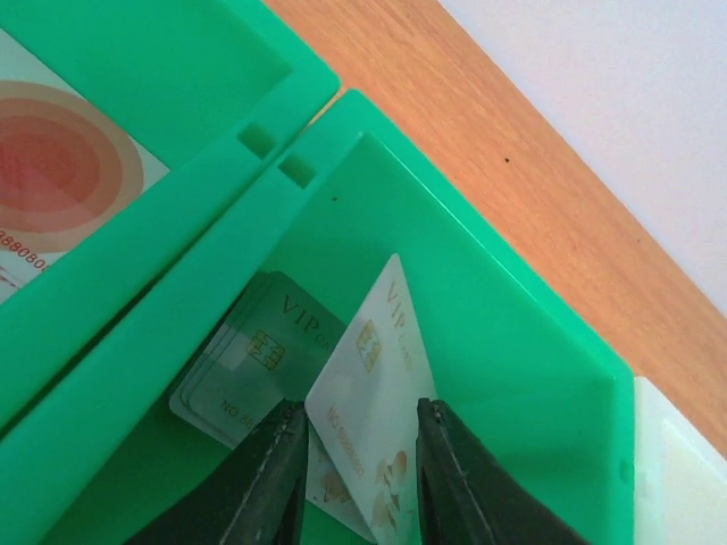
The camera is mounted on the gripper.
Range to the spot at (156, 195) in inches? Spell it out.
Three inches
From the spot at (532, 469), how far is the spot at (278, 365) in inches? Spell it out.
Three inches
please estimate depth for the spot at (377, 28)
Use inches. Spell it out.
Eleven inches
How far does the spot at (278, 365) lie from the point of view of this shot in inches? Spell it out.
Five inches
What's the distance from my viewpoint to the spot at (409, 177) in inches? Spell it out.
Four inches
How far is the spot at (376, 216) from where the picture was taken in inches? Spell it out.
Five inches
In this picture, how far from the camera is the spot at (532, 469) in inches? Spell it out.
Five inches
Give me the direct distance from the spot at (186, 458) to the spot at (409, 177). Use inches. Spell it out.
Four inches
